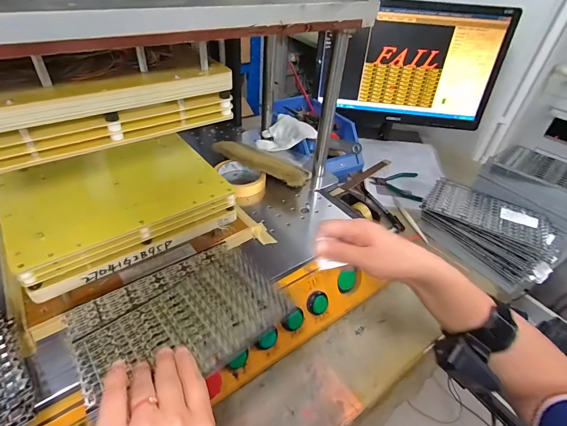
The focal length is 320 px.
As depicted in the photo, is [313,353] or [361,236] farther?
[313,353]

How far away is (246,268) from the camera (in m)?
0.385

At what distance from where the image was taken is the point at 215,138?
2.383 ft

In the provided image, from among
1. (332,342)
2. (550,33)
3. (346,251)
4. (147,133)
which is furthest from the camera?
(550,33)

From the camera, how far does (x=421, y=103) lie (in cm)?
82.1

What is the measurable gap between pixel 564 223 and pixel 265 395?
0.596 m

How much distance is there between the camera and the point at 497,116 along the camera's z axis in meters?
0.883

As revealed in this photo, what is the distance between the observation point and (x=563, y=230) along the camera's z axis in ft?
1.912

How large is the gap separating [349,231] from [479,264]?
0.359m

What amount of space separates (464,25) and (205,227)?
74.7cm

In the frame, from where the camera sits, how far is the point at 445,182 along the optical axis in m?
0.644

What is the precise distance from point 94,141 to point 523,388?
50.2cm

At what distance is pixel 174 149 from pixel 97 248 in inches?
7.87

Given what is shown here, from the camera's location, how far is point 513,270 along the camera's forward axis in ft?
1.750

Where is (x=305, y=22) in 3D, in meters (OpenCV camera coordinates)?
(0.021, -0.186, 0.315)

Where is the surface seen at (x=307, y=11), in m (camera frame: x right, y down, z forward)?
(0.023, -0.194, 0.311)

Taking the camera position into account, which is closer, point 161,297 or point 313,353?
point 161,297

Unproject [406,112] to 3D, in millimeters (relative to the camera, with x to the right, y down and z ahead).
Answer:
(320, -261, 843)

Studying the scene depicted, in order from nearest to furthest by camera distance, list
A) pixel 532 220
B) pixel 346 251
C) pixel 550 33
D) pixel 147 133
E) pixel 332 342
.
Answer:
pixel 147 133 < pixel 346 251 < pixel 332 342 < pixel 532 220 < pixel 550 33

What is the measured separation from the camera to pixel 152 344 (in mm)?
307

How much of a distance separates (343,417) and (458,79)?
809mm

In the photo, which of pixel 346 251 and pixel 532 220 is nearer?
pixel 346 251

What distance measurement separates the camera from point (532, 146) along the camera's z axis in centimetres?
109.7
